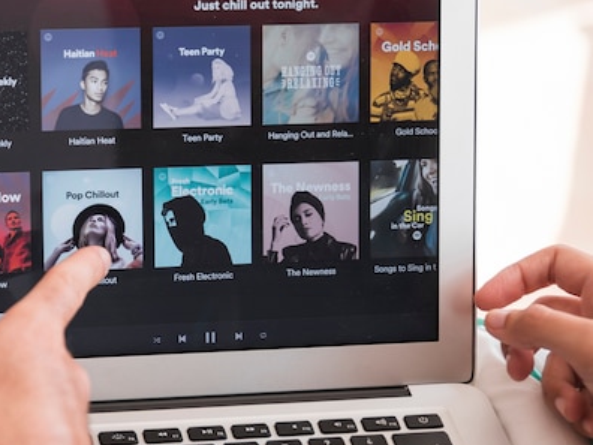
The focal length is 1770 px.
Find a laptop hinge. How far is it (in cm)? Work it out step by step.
Pixel: (246, 397)
Endpoints: (93, 406), (408, 391)
Apparent size = sqrt((408 - 93)^2 + (406 - 391)^2) = 315 px
Physical size: about 14.0 cm
Distance = focal length * physical size / apparent size = 1770 * 14.0 / 315 = 78.7 cm
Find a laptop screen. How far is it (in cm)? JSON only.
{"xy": [117, 144], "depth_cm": 78.3}
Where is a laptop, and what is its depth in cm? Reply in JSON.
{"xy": [202, 298], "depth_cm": 79.5}
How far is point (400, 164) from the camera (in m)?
0.802
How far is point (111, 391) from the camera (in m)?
0.793
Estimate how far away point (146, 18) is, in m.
0.784
